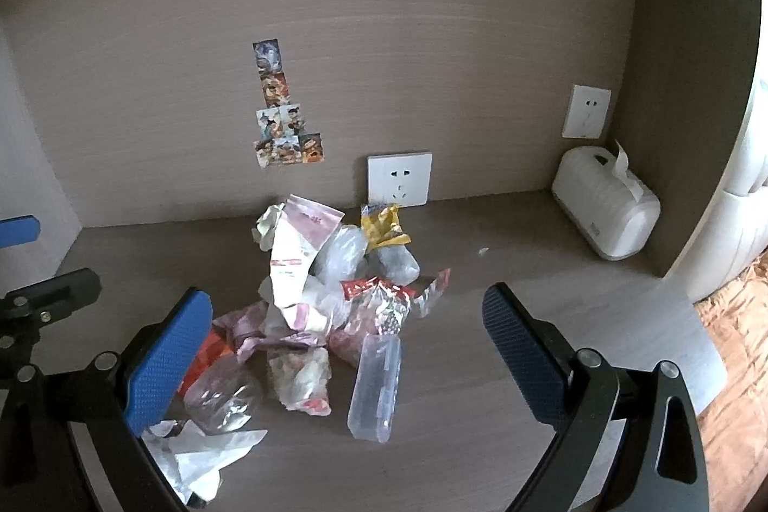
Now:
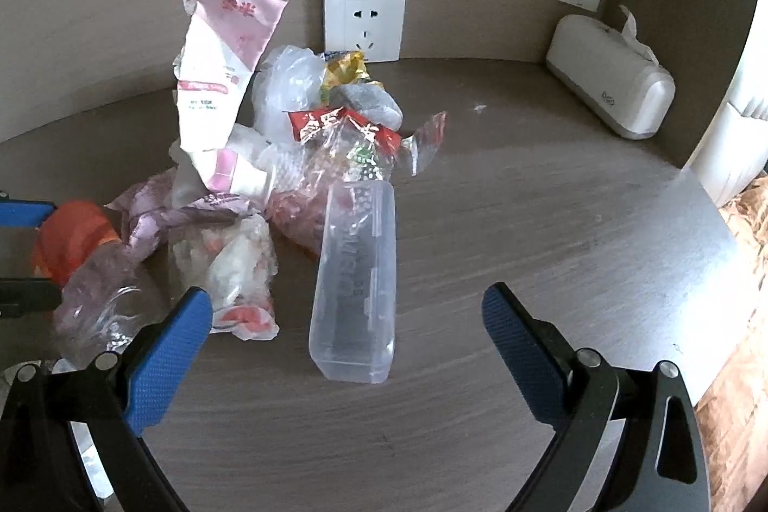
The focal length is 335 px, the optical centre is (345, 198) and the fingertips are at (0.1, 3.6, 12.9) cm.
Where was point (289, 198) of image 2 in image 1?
[340, 334]
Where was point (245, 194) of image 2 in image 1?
[314, 331]
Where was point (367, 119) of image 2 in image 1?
[392, 281]
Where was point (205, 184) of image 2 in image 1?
[290, 326]
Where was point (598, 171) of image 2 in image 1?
[575, 297]
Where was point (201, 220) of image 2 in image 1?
[286, 345]
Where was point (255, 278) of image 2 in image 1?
[320, 383]
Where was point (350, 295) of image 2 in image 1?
[371, 397]
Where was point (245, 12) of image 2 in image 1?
[314, 221]
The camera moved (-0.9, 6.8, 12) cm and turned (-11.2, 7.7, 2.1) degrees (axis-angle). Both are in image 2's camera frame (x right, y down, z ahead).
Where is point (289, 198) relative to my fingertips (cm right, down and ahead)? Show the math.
Match in image 1: (340, 334)
Lens distortion: too large to triangulate
Depth ≈ 18.9 cm
Right of the camera = (x − centre x) × depth ÷ focal length = (289 − 345) × 18.9 ÷ 335 = -3.2 cm
Down from the camera = (y − centre y) × depth ÷ focal length = (198 − 198) × 18.9 ÷ 335 = 0.0 cm
From the fingertips = (right, down, depth) − fingertips = (-3.2, 0.0, 18.9) − (0.1, 3.6, 12.9) = (-3.3, -3.6, 6.0) cm
Between the fingers? no
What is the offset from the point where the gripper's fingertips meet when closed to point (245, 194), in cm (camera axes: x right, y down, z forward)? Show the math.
Match in image 1: (314, 331)
Lens distortion: too large to triangulate
Depth ≈ 17.7 cm
Right of the camera ≈ -5.5 cm
Down from the camera ≈ -0.2 cm
From the fingertips = (right, down, depth) − fingertips = (-5.5, -0.2, 17.7) − (0.1, 3.6, 12.9) = (-5.6, -3.8, 4.8) cm
Between the fingers? no
